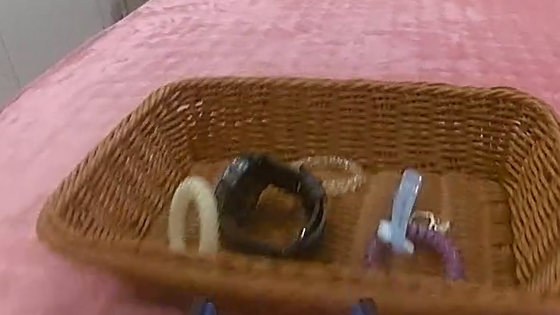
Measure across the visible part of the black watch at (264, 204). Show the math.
Real size: about 5.9 cm
Edges: (215, 198), (325, 213)
Apparent size = sqrt((325 - 215)^2 + (213 - 198)^2) = 111 px
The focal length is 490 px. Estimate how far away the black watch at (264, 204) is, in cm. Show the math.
Depth = focal length * real size / apparent size = 490 * 5.9 / 111 = 26.0 cm
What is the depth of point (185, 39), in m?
0.650
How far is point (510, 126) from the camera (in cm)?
30.5
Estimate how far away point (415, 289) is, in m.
0.188
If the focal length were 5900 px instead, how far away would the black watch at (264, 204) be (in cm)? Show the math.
Depth = focal length * real size / apparent size = 5900 * 5.9 / 111 = 313.6 cm
